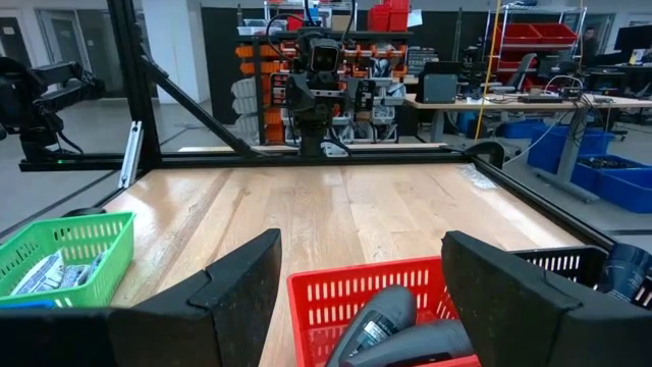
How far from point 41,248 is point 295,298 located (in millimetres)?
311

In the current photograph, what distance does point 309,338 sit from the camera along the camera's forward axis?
28.6 centimetres

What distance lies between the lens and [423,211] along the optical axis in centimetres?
52.7

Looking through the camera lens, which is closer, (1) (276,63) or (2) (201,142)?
(1) (276,63)

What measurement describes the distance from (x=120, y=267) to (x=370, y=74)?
2.12m

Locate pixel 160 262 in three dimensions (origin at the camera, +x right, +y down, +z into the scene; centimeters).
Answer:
(-20.4, 9.5, 39.8)

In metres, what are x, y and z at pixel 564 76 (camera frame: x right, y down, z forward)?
(1.925, -0.875, 2.631)

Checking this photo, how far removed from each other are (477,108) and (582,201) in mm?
1239

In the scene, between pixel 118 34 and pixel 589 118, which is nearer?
pixel 118 34

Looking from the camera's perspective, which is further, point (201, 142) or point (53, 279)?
point (201, 142)

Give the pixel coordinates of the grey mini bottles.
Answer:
[385, 313]

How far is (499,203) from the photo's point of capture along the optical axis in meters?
0.55

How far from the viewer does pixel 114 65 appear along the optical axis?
15.656ft

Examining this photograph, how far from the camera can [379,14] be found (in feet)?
7.03

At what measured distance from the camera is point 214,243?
440 millimetres

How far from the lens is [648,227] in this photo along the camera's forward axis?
84.61 inches

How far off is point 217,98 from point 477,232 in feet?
12.61

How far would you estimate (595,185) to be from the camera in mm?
2598
